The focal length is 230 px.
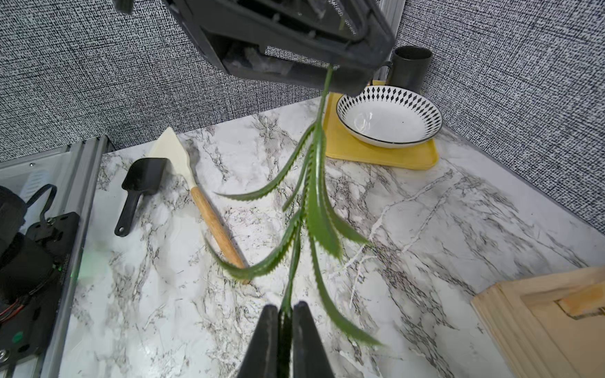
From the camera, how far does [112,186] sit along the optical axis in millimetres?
417

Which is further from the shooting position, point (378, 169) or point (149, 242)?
point (378, 169)

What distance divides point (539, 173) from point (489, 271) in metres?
0.229

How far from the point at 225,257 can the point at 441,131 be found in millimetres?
498

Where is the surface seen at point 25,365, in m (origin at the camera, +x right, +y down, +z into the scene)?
(-0.317, 0.189, 0.241)

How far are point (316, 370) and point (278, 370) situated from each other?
0.076 ft

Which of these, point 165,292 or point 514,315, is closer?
point 514,315

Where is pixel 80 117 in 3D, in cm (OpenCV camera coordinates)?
(-48.9, -14.7, 47.0)

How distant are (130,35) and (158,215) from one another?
337 mm

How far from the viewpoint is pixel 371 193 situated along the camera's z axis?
1.348 feet

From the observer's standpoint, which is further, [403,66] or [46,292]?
[403,66]

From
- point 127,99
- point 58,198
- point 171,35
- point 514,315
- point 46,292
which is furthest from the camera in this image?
point 127,99

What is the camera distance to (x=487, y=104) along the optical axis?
482mm

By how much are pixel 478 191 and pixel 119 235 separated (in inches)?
23.29

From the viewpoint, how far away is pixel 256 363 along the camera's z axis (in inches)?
2.58

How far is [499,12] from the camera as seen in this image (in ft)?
1.413

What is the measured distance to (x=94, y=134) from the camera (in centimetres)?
50.1

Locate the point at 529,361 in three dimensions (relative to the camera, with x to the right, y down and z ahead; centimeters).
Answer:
(21.5, 15.4, 24.1)

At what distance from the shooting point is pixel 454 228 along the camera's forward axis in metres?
0.369

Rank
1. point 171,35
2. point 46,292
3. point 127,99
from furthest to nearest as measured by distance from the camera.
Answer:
point 127,99
point 171,35
point 46,292

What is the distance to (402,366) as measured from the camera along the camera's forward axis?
10.08 inches

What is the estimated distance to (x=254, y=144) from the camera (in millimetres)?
501

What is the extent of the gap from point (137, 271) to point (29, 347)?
11.9 centimetres
